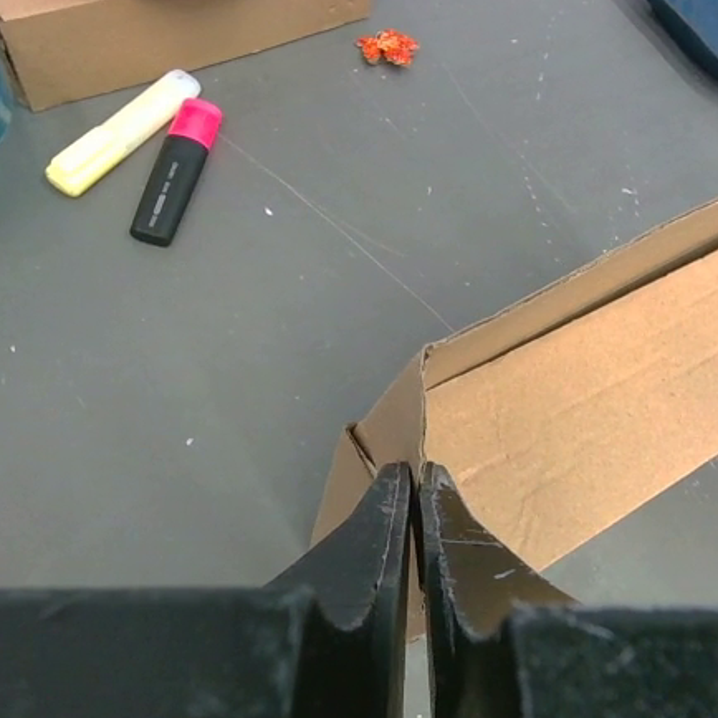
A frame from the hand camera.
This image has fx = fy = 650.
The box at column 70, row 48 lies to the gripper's left.
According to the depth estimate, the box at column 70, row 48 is 38.3 cm from the camera.
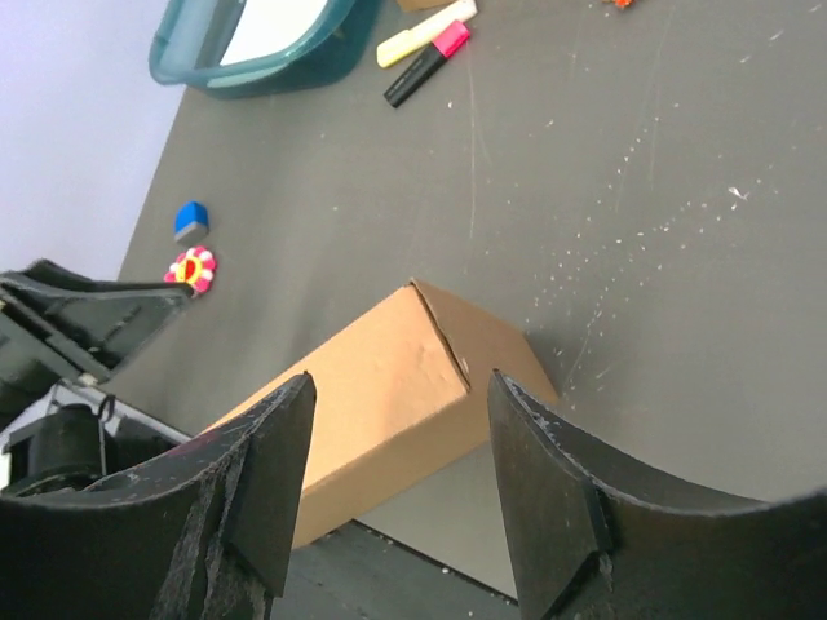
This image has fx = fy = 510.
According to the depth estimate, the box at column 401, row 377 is 23.3 cm from the camera.
